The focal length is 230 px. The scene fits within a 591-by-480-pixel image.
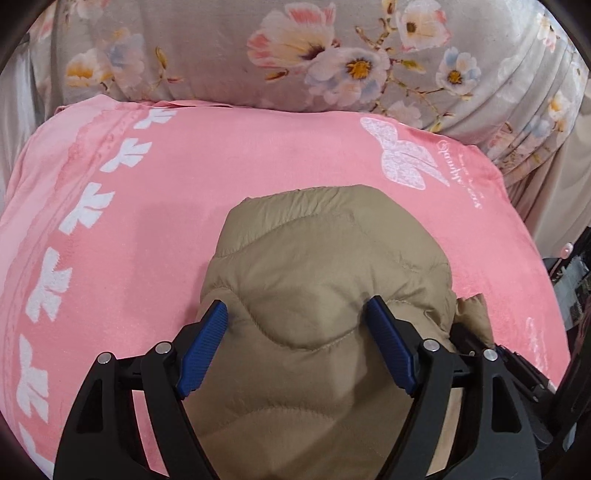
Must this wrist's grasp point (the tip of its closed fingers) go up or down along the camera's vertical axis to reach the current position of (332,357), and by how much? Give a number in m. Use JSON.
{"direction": "down", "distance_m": 0.023}

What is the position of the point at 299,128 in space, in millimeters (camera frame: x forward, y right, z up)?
(448, 9, 240)

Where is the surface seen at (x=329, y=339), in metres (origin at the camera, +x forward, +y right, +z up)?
(0.105, 0.017, -0.049)

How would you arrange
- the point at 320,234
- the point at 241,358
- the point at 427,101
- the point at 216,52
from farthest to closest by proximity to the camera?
the point at 427,101 → the point at 216,52 → the point at 320,234 → the point at 241,358

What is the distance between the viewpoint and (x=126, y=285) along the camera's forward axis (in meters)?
0.20

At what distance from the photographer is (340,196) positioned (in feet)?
0.51

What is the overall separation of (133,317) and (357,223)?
0.23 m

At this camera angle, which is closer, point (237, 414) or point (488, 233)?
point (237, 414)

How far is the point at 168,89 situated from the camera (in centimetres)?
42.4

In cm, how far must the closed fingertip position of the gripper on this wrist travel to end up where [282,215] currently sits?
5.5

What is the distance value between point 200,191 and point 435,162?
59.1 centimetres

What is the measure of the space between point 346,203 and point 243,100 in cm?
50.7

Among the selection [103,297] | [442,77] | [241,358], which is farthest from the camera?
[442,77]

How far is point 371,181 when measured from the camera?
0.38m

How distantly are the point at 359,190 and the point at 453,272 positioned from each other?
0.809 ft

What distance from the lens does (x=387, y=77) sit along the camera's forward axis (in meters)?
0.45

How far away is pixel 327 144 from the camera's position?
42.2cm

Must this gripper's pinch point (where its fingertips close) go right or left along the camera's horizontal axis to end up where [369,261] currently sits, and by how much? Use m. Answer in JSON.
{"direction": "right", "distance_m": 0.043}

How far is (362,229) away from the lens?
5.45 inches

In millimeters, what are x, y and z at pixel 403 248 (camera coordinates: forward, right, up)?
(138, 71, -6)

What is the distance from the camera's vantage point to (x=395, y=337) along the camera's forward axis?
0.256 feet

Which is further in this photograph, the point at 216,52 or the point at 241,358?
the point at 216,52

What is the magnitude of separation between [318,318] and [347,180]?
306 mm

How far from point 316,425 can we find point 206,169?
0.37m

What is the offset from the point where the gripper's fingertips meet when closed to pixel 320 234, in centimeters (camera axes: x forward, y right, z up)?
(0.3, 1.5, 3.8)

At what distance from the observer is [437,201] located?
1.280ft

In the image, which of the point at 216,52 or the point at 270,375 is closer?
the point at 270,375
